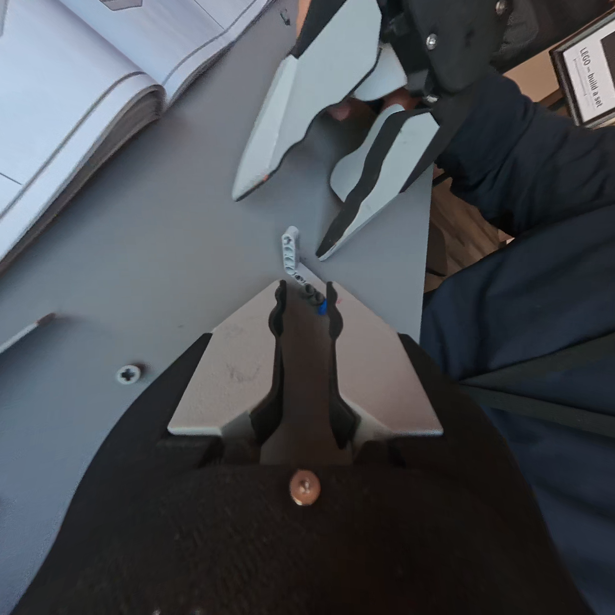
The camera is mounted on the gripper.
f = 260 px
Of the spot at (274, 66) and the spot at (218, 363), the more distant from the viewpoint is the spot at (274, 66).
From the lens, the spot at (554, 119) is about 296 millimetres away.
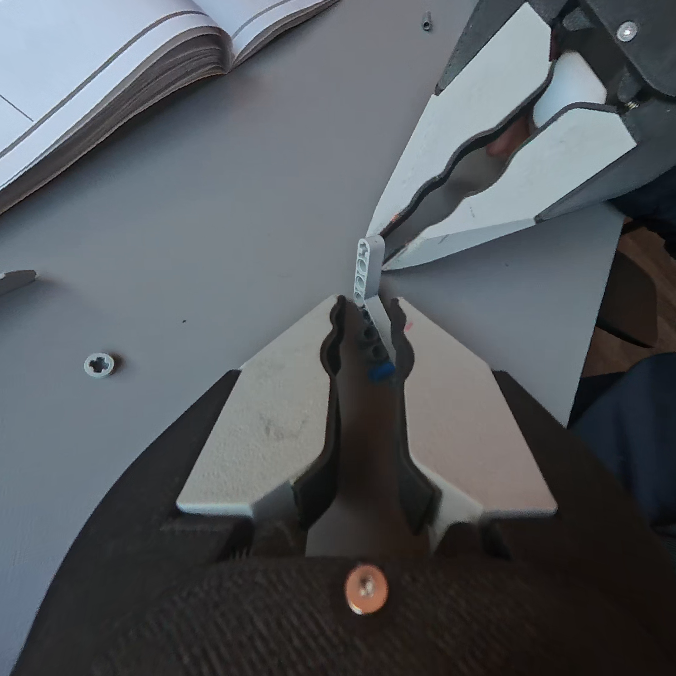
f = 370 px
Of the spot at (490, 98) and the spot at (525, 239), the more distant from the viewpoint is the spot at (525, 239).
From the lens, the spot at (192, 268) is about 139 millimetres away.
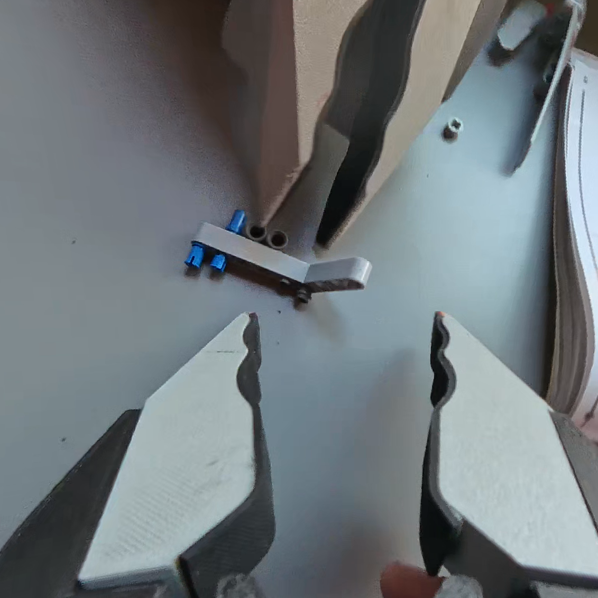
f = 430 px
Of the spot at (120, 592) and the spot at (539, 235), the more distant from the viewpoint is the spot at (539, 235).
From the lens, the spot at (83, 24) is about 193 millimetres away.
